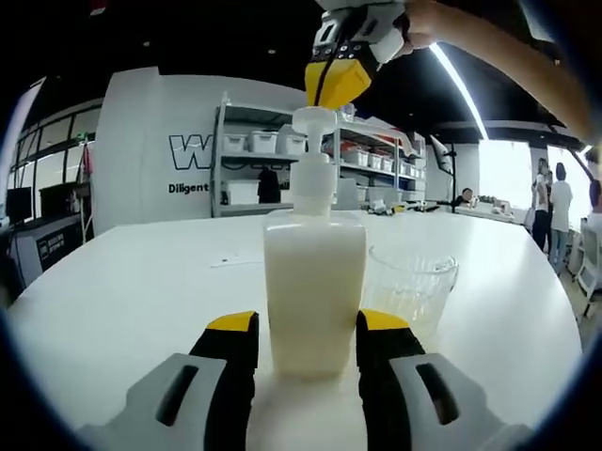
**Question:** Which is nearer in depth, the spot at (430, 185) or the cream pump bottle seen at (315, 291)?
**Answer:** the cream pump bottle seen at (315, 291)

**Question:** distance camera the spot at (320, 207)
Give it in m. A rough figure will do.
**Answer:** 0.12 m

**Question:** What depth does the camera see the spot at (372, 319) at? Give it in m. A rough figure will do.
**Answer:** 0.10 m

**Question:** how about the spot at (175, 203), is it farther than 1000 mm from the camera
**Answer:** yes

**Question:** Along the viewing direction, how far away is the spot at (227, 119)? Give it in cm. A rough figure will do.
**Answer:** 210 cm

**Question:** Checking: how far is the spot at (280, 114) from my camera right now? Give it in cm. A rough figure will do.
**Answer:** 206 cm

